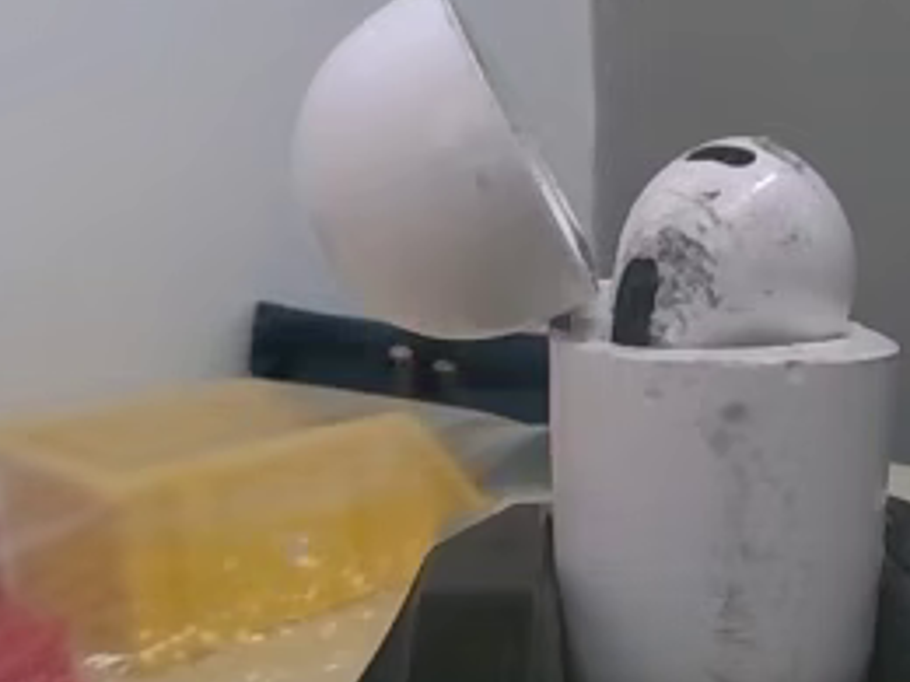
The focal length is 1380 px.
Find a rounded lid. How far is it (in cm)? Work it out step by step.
Location: (442, 218)
Edges: (340, 47), (506, 331)
Apparent size = sqrt((506 - 340)^2 + (331 - 47)^2) = 329 px
Real size: about 1.9 cm
Depth = focal length * real size / apparent size = 1380 * 1.9 / 329 = 8.0 cm
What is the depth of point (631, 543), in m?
0.08
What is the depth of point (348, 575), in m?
0.52
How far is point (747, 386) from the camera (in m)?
0.07
